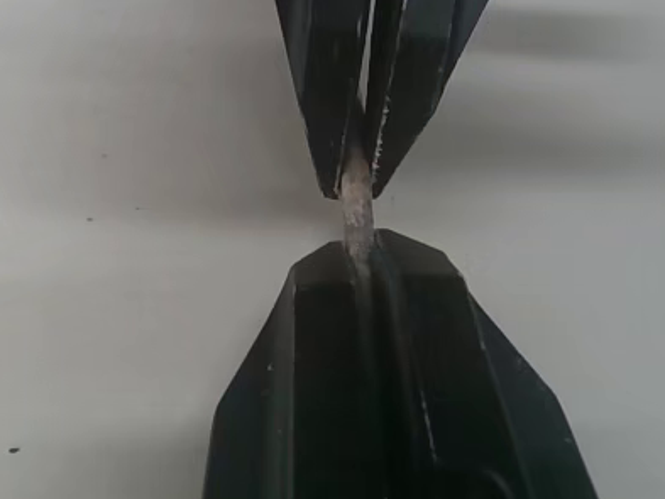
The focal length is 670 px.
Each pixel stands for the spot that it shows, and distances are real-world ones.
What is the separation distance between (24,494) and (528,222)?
0.274ft

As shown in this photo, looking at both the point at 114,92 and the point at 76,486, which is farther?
the point at 114,92

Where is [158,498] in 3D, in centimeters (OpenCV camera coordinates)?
(-2.2, 3.1, 8.6)

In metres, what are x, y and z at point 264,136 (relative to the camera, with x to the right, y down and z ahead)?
(-0.012, -0.020, 0.113)

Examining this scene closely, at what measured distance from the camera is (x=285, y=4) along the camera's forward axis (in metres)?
0.08

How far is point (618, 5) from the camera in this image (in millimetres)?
139

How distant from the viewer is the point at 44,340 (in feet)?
0.31

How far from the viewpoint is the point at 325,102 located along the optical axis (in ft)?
0.29

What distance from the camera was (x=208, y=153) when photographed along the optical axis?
0.363 feet

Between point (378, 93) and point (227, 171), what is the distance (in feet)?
0.10

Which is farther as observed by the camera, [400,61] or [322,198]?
[322,198]

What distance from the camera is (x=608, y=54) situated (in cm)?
13.2

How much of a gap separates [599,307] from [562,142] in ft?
0.10

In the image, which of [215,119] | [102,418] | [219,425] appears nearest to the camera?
[219,425]

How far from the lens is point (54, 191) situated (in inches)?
4.14

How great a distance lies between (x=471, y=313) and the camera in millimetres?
74

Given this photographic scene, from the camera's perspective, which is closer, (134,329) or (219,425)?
(219,425)

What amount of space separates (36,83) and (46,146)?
0.01 m

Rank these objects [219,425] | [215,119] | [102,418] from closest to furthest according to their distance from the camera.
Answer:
1. [219,425]
2. [102,418]
3. [215,119]

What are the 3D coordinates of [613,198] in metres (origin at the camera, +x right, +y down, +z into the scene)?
(0.048, -0.009, 0.115)

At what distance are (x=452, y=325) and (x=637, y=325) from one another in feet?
0.15

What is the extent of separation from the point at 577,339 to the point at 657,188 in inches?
1.36

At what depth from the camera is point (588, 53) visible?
0.13 metres
